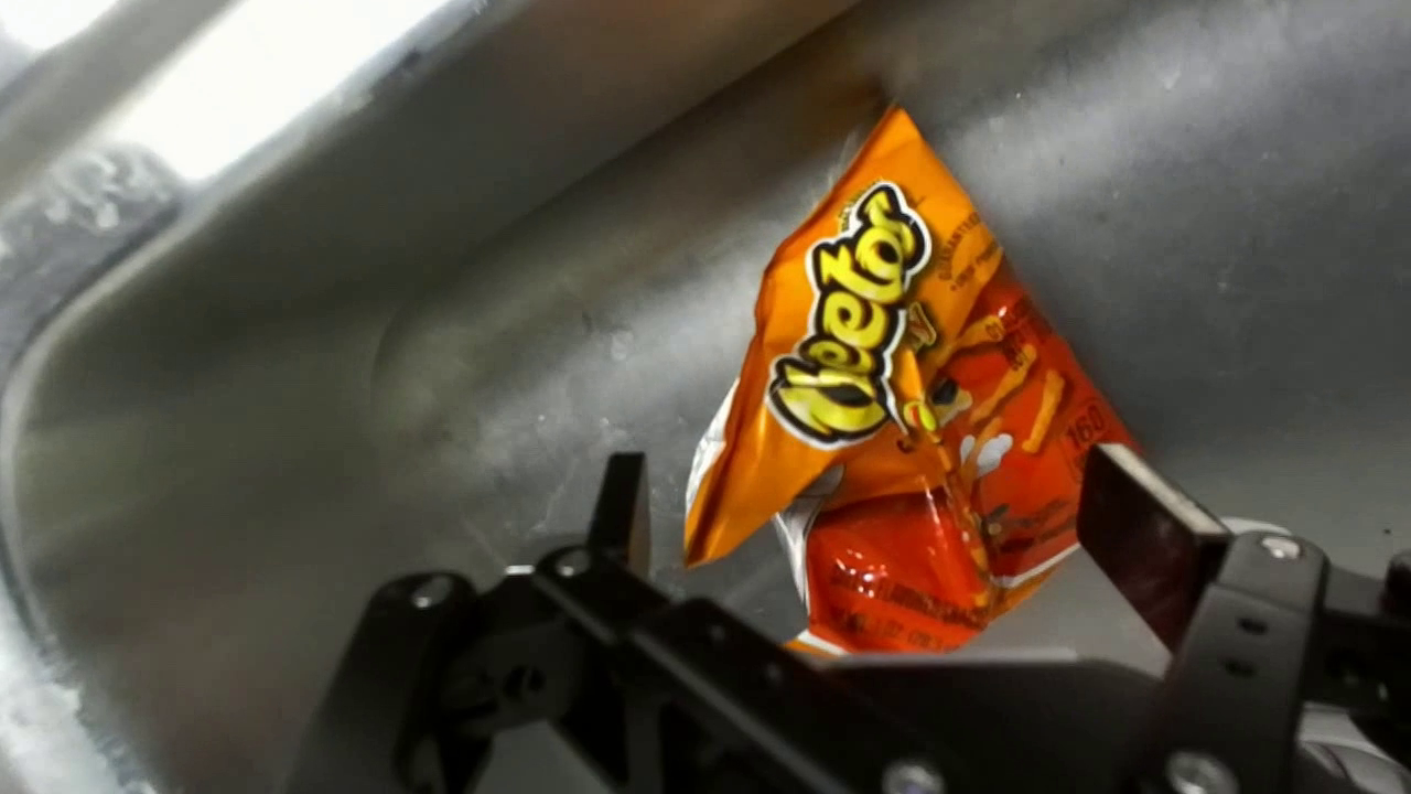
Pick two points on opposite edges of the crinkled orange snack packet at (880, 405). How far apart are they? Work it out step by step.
Physical span: about 10.1 cm
Endpoints: (756, 305), (1065, 553)
Apparent span = sqrt((1065 - 756)^2 + (553 - 305)^2) = 396 px
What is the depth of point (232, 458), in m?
0.18
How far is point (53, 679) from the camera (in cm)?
14.3
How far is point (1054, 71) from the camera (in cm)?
19.6
